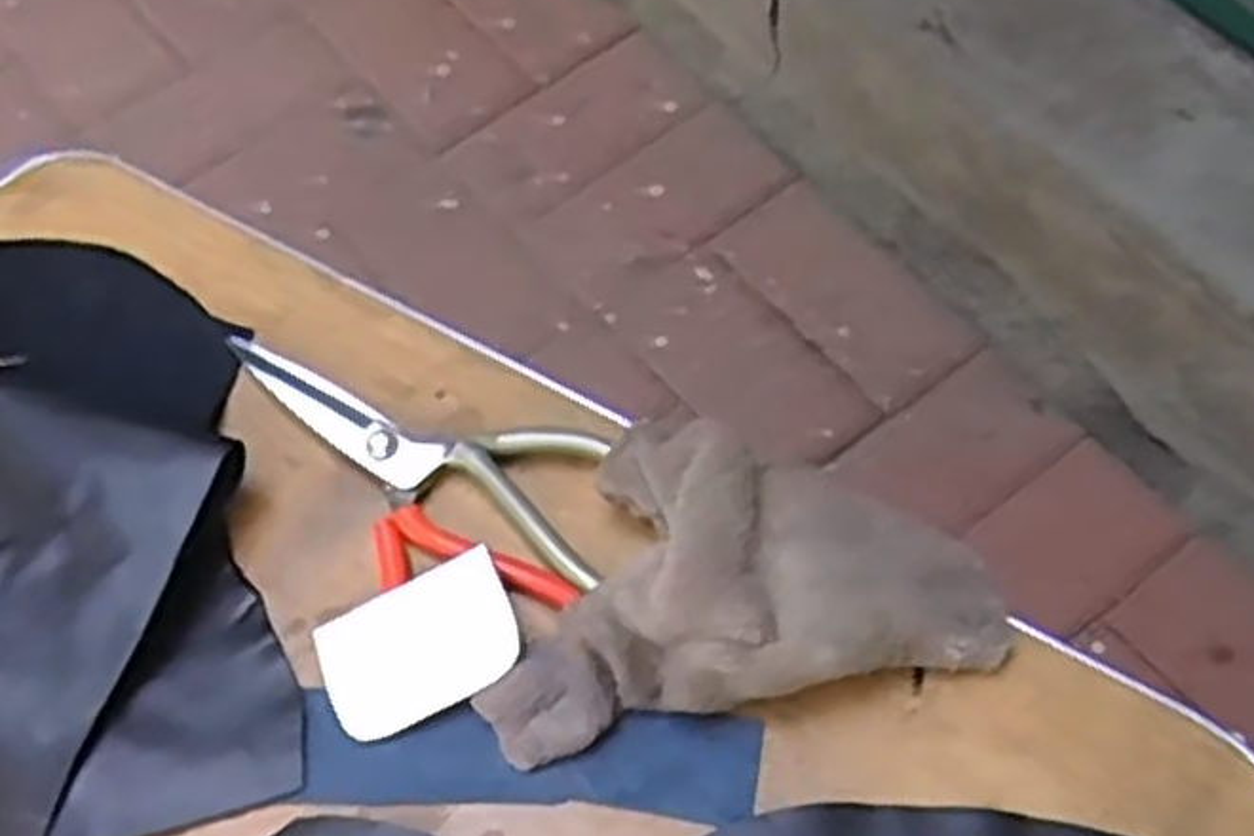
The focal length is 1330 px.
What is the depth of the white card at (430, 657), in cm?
47.5
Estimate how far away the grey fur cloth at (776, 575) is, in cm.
46.6
